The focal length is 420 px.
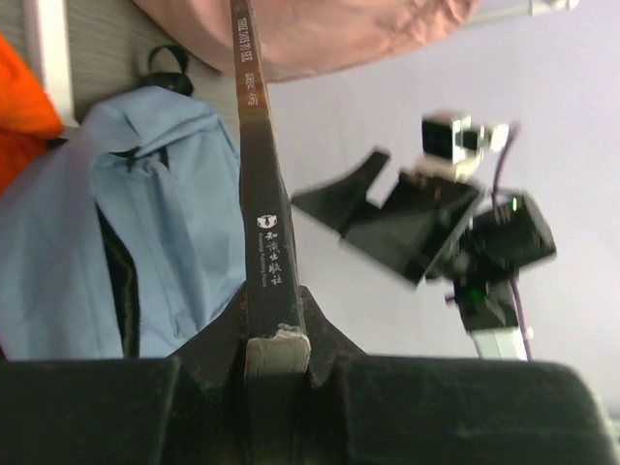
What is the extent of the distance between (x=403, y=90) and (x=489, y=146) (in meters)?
0.498

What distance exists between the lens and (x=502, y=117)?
811 millimetres

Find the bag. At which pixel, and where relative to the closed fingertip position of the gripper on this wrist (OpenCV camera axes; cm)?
[160, 214], offset (-15.9, -3.9, 32.1)

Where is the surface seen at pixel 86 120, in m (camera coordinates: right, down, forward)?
(-0.205, -0.103, 0.368)

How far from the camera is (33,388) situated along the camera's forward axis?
0.102 ft

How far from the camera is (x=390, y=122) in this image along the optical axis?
872 millimetres

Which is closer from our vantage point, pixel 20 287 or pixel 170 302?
pixel 20 287

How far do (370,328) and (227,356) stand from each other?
0.925m

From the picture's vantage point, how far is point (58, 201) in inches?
12.57

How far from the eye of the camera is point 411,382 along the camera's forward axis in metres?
0.034

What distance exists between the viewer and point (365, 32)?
502mm

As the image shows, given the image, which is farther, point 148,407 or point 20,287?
point 20,287

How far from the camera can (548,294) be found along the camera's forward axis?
0.835 meters

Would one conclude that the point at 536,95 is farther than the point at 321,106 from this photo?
No

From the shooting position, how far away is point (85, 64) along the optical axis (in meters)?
0.438

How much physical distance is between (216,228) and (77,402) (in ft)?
1.861

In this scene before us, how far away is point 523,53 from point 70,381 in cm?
91.8

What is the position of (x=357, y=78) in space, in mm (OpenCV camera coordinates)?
(97, -318, 876)
